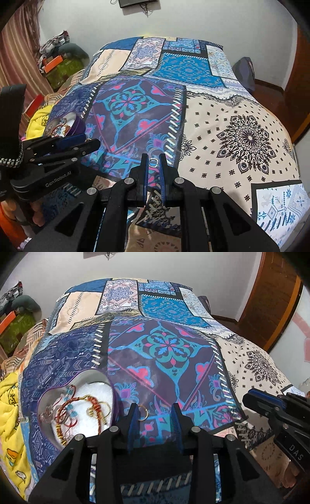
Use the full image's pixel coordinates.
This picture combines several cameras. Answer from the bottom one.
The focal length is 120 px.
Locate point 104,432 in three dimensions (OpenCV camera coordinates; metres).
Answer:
(-0.035, 0.039, 0.071)

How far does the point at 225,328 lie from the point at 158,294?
34.4 centimetres

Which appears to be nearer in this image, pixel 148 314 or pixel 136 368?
pixel 136 368

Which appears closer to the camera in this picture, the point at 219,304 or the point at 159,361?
the point at 159,361

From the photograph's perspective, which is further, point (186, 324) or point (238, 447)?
point (186, 324)

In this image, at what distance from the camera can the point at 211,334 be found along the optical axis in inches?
10.17

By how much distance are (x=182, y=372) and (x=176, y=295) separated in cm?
52.8

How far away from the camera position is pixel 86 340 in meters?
0.17

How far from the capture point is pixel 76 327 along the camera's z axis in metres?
0.29

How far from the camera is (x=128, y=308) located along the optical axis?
0.38m

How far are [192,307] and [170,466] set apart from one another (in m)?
0.60

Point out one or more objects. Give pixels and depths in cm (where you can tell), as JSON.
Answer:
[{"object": "patchwork bedspread", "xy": [164, 348], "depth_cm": 17.2}, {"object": "wooden door", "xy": [271, 300]}]

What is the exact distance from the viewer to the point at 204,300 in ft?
3.77

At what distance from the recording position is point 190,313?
444mm

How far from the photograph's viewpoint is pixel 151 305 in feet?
1.42

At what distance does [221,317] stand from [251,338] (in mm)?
597

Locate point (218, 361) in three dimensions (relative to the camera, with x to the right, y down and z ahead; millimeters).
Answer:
(111, -27, 188)

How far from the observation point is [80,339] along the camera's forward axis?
0.16 meters
